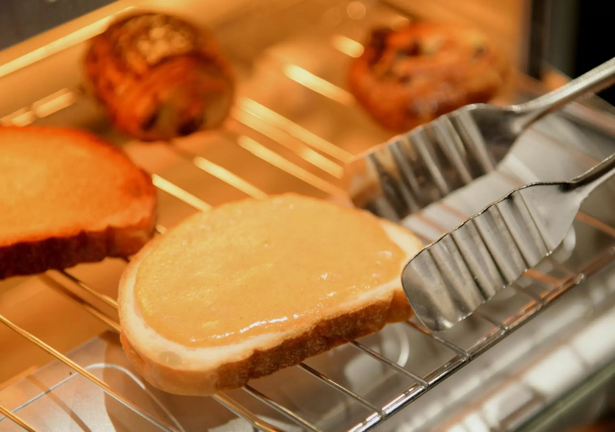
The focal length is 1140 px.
Question: Is the separation between the surface at 227,38 and the camera under 30 cm? Write 1 for yes and 0 for no.
Answer: 0

Question: Need depth of the bread with spread at pixel 259,290 from the camera. Answer in centimetres. Digits only.
Answer: 45.1

Question: I need to know which is nearer the camera, the surface at 237,306 or the croissant at pixel 158,76.
Answer: surface at 237,306

Question: Could you check if the round bread bun at pixel 424,72 is closer to the camera than 25 cm? Write 1 for yes and 0 for no.
Answer: 0

Question: The surface at 391,120 is how far from the camera in centimetres? Digits only.
Answer: 57.7

